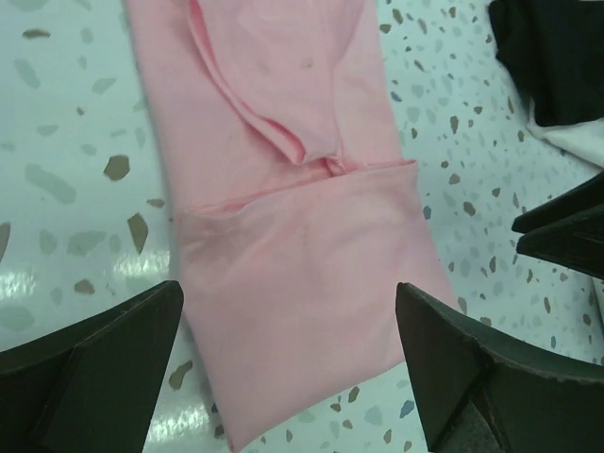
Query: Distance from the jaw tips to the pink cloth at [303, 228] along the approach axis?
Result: 116 millimetres
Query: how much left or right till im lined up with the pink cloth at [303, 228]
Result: right: 5 millimetres
